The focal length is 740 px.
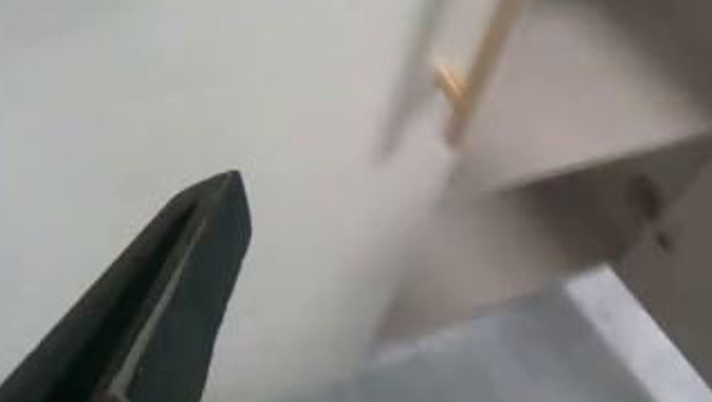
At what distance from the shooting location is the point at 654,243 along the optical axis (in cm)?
92.6

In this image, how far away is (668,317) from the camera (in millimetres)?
931

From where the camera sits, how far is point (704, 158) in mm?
814

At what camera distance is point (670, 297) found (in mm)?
922

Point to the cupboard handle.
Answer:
(501, 30)
